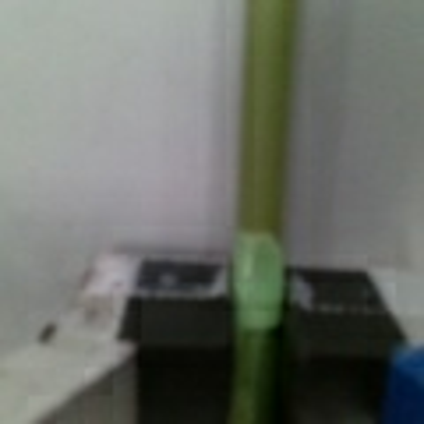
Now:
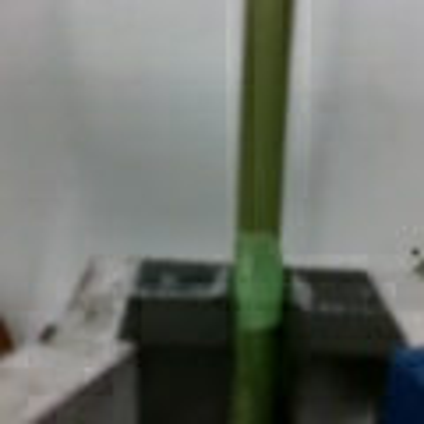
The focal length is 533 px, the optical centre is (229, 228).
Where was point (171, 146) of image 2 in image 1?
out of view
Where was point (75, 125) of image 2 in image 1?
out of view
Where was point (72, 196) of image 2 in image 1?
out of view
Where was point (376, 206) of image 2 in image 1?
out of view
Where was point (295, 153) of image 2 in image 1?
out of view
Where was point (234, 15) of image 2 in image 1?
out of view
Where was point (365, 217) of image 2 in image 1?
out of view
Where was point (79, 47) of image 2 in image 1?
out of view
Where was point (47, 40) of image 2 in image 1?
out of view
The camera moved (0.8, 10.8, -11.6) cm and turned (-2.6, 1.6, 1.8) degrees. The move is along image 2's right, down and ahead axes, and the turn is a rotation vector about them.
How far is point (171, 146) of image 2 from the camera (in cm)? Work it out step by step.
In image 1: out of view, so can't triangulate
Depth ≈ 20.4 cm
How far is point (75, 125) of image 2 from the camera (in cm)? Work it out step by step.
In image 1: out of view, so can't triangulate
Depth ≈ 20.1 cm
